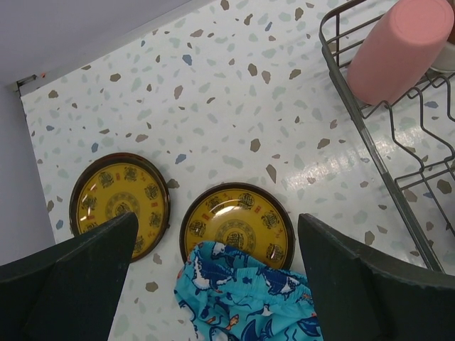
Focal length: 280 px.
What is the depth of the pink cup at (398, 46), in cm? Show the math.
Real size ≈ 6.5 cm
Edges: (374, 27), (427, 69)
Size in pixels = √((427 - 374)² + (69 - 27)²) = 68 px
Depth = focal length × real size / size in pixels = 280 × 6.5 / 68 = 26.8 cm
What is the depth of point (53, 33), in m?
0.431
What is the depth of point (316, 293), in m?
0.117
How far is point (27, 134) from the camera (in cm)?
46.7
